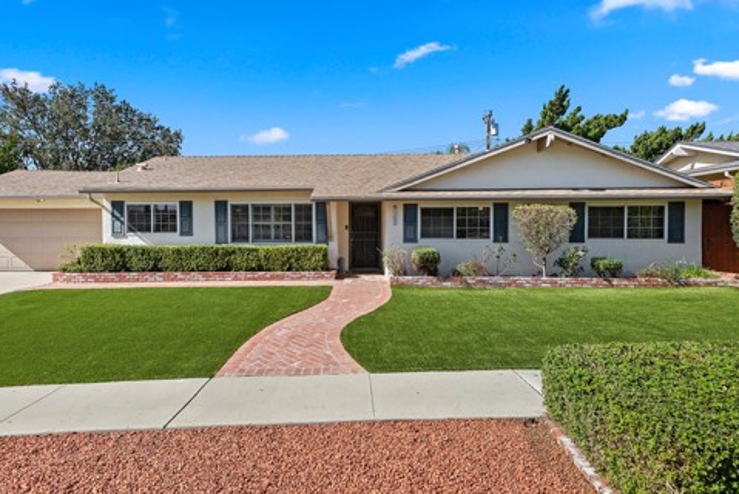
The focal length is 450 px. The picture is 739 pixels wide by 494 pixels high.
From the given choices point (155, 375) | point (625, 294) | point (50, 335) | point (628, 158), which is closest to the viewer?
point (155, 375)

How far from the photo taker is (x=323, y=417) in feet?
14.9

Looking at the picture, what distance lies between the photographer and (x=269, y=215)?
50.2 ft

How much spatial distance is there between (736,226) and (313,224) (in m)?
12.4

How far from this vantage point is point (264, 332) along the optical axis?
7884 millimetres

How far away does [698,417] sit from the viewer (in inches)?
114

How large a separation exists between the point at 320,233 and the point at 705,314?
1002 cm

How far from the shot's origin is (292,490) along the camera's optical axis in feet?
11.1

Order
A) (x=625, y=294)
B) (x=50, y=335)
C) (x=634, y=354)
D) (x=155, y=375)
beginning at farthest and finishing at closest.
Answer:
(x=625, y=294), (x=50, y=335), (x=155, y=375), (x=634, y=354)

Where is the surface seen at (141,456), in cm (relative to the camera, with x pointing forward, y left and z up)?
(381, 195, -176)

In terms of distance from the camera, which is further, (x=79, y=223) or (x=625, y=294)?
(x=79, y=223)

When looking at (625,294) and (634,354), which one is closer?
(634,354)

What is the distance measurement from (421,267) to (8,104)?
3838cm

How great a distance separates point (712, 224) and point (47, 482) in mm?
17332

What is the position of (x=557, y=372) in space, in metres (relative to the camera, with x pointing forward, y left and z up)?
(4.18, -1.65, -1.10)

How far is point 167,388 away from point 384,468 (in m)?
3.03

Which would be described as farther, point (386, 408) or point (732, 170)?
point (732, 170)

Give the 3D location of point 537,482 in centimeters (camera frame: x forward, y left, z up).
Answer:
(355, -124, -174)

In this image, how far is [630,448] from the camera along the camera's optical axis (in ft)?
10.2

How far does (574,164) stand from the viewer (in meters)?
14.4

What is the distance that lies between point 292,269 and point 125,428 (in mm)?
9880

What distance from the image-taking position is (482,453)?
3929mm

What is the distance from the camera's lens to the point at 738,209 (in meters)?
13.4
